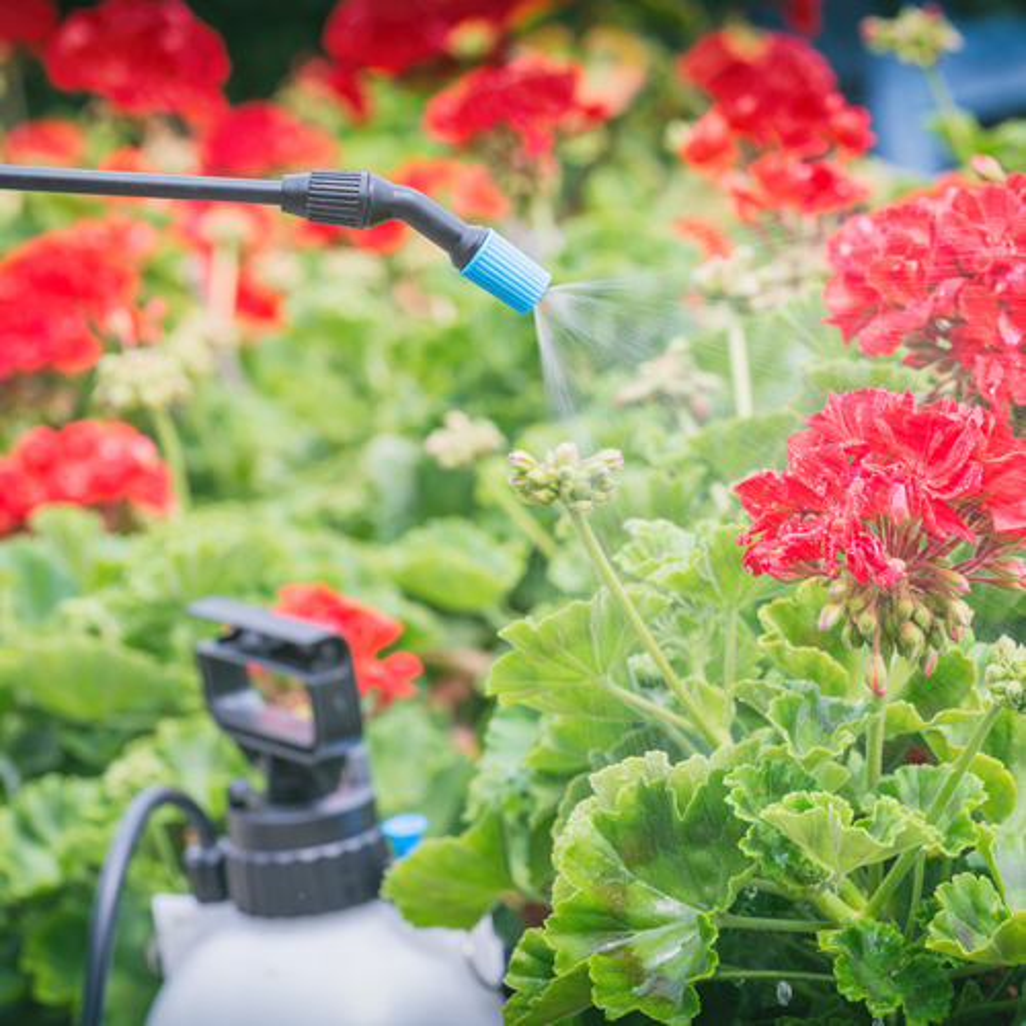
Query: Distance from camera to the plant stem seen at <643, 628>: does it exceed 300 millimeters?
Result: yes
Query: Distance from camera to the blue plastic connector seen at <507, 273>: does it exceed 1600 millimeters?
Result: no
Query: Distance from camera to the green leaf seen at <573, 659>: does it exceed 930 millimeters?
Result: no
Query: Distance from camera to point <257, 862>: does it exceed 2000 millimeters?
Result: no
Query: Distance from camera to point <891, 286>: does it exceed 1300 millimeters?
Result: no
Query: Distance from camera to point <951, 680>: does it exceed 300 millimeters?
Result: yes
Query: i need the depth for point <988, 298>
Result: 675 millimeters
